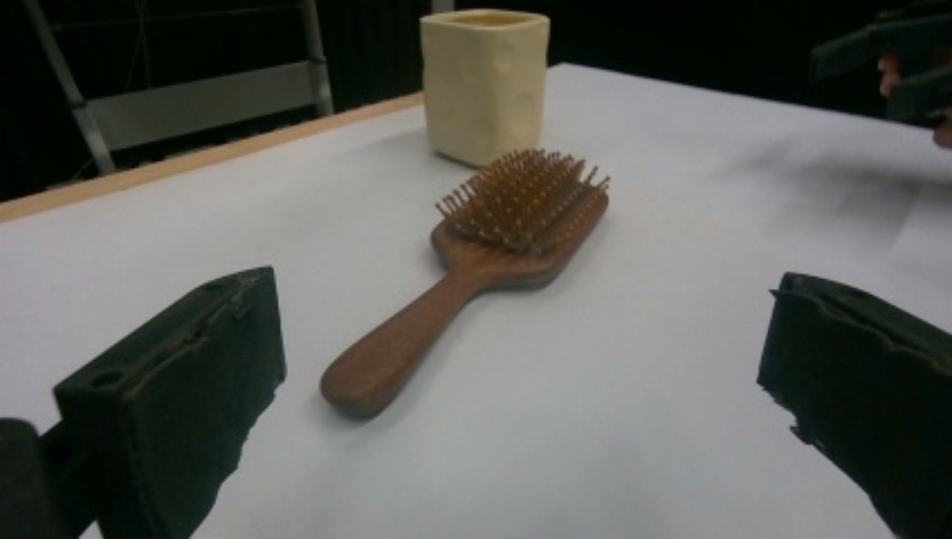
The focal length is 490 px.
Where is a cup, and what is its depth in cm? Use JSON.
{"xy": [486, 81], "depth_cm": 35.9}
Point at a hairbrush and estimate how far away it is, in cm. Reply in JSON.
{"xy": [495, 257], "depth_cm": 26.5}
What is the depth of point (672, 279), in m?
0.28
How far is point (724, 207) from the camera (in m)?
0.35
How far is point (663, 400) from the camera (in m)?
0.21
